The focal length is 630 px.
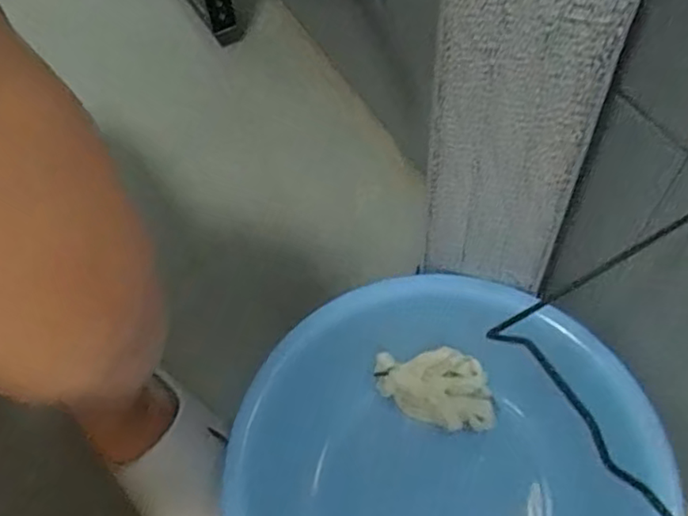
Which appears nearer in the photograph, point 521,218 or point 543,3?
point 543,3

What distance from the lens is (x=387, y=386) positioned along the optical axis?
595 mm

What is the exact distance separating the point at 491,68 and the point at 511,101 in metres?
0.027

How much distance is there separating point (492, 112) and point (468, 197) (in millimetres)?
90

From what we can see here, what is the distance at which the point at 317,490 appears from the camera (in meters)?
0.552

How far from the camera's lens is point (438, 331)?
1.924 ft

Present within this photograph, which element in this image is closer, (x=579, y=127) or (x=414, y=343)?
(x=579, y=127)

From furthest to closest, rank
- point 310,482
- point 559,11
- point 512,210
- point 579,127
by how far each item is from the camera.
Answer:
point 310,482, point 512,210, point 579,127, point 559,11

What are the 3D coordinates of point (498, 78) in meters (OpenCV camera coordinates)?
(0.097, -0.113, 0.400)

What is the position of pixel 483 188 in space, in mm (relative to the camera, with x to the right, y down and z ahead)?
(107, -53, 485)

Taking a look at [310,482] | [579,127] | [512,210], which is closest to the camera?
[579,127]

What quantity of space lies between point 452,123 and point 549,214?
11.0 cm

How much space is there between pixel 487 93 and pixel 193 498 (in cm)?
41.7

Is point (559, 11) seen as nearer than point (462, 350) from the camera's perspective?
Yes

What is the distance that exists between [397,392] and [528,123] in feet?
0.938

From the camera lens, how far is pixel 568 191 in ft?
1.509

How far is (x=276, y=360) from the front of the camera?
536 millimetres

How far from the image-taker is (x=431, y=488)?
0.576 m

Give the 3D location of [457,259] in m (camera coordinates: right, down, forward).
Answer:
(0.101, 0.002, 0.565)

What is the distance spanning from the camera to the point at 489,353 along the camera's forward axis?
0.585 m

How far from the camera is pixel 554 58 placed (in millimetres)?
377

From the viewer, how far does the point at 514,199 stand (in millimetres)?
482

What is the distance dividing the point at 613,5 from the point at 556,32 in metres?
0.032
